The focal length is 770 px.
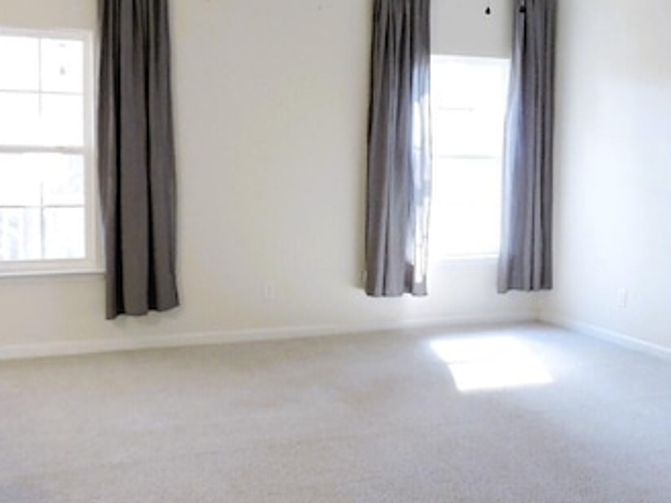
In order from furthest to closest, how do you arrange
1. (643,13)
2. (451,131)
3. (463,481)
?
(451,131)
(643,13)
(463,481)

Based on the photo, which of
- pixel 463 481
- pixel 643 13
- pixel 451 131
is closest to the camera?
pixel 463 481

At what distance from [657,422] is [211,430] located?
2.21 metres

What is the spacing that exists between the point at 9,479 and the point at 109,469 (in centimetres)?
37

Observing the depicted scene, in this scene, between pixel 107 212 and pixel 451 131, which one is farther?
pixel 451 131

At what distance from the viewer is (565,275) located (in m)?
6.09

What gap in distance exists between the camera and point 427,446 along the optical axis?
11.3 ft

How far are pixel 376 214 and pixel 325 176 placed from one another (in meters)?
0.48

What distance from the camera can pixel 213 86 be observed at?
539 cm

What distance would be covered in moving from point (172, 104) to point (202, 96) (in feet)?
0.74

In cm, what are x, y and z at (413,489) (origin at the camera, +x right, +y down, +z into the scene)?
(31, 93, 299)

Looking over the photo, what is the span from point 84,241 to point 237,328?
121cm

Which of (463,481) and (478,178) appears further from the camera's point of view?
(478,178)

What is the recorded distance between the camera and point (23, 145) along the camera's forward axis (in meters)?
5.13

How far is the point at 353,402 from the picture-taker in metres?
4.14

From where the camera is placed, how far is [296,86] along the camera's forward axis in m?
5.58

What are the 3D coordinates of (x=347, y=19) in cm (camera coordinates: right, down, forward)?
(10, -172, 564)

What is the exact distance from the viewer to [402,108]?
5694 millimetres

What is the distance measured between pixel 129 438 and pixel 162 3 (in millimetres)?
2925

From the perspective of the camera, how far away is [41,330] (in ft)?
17.1

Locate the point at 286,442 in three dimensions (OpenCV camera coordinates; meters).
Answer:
(-0.22, 0.87, 3.54)

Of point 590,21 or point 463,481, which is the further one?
point 590,21

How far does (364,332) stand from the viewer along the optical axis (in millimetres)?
5841
